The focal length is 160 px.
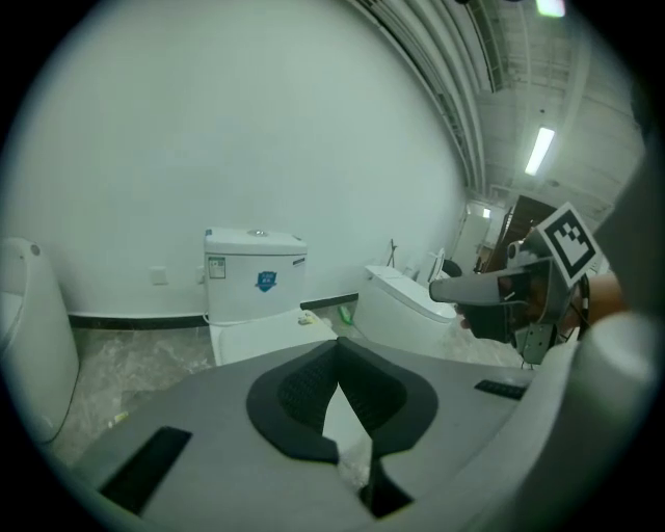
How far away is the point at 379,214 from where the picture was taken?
134.8 centimetres

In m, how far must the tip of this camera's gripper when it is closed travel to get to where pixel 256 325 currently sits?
0.407

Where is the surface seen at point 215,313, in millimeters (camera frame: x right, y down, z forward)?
(-364, 151, 407)

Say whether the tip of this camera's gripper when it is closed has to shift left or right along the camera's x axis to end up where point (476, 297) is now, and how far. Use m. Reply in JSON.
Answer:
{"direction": "right", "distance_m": 0.110}

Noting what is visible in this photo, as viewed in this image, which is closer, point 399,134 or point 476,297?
point 476,297

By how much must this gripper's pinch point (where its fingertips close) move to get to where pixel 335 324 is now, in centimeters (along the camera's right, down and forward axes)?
(0.2, 42.6, 109.2)

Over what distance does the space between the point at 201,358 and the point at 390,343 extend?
113.1 cm

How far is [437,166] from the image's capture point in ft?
5.647

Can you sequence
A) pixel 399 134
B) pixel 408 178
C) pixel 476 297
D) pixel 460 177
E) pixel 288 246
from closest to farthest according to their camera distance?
pixel 476 297
pixel 288 246
pixel 399 134
pixel 408 178
pixel 460 177

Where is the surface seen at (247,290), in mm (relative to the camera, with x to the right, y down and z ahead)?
(-266, 80, 448)

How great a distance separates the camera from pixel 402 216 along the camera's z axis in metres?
1.603

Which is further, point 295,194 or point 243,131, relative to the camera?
point 295,194

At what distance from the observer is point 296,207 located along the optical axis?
870 mm

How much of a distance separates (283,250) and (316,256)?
617mm

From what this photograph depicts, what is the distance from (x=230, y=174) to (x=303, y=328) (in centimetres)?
73.6

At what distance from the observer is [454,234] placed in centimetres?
355.1

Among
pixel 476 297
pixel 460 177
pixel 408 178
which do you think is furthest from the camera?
pixel 460 177

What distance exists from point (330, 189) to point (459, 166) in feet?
10.178

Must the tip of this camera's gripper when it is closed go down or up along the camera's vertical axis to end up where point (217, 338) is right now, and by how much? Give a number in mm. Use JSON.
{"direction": "down", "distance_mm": 165}

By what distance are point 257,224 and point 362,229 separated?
826 millimetres

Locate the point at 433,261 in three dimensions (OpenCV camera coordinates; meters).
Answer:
(1.148, -0.036, 1.631)

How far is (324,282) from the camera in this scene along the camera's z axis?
126.1 centimetres

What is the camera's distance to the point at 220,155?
52.3 centimetres

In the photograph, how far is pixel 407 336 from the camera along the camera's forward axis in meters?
0.886

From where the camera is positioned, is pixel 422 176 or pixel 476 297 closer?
pixel 476 297

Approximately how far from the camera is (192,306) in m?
0.689

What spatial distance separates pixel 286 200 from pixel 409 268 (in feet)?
6.705
